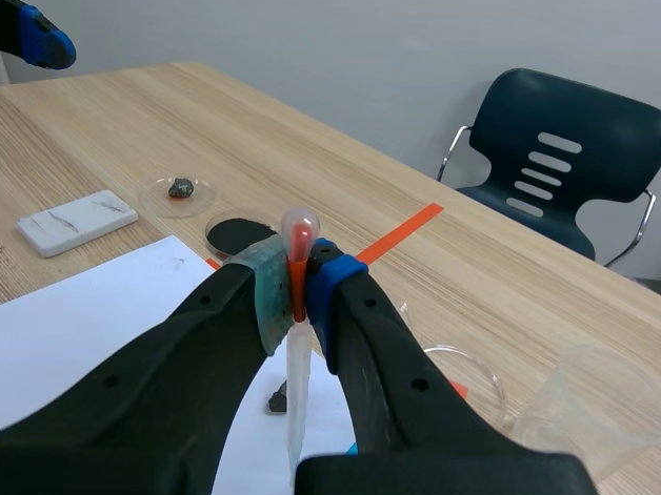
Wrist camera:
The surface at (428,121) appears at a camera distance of one hundred twenty-three centimetres.
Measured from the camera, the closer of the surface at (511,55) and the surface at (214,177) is the surface at (214,177).
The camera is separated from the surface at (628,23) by one hundred one centimetres.
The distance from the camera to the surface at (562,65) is one hundred nine centimetres.
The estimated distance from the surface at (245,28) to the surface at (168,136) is sixty-five centimetres.
